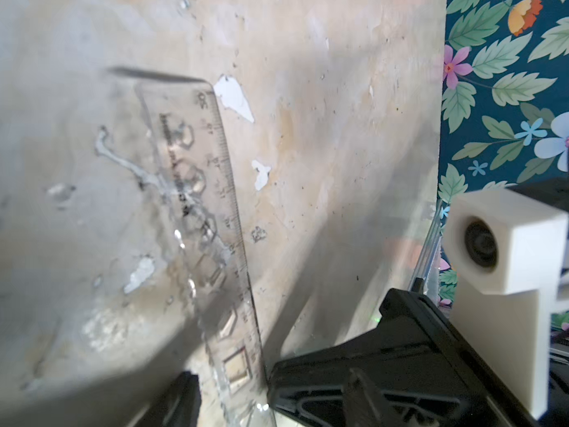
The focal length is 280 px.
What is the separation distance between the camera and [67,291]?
5.9 centimetres

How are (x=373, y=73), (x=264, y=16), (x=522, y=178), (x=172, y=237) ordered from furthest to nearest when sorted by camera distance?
(x=522, y=178)
(x=373, y=73)
(x=264, y=16)
(x=172, y=237)

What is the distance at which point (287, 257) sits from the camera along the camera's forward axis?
12.7 cm

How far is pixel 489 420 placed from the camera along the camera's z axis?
0.103m

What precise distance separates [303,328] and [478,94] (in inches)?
20.82

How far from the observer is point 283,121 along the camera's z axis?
0.387 feet

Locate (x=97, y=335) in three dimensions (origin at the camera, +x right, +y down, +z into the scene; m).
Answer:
(-0.044, 0.027, 0.062)

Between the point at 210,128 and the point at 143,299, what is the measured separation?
52 mm

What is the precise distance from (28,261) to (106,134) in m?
0.030

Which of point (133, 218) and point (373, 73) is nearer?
point (133, 218)

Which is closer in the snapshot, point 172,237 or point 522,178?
point 172,237

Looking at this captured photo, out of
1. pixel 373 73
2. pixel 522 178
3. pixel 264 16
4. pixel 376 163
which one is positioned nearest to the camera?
pixel 264 16

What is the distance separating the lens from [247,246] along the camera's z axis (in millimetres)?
105

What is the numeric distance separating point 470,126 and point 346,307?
1.555ft

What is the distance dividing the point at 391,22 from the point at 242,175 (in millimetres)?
197

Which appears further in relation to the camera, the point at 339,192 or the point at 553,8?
the point at 553,8

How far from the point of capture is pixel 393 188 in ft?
0.852

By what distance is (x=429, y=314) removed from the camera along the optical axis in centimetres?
14.4

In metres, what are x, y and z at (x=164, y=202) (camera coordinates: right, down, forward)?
(-0.034, -0.003, 0.076)

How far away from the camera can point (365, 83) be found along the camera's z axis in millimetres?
187

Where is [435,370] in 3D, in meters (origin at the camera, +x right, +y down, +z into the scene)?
(0.062, 0.061, 0.113)

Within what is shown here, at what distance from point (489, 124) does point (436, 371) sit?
0.520 m

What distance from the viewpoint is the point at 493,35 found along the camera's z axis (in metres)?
0.454
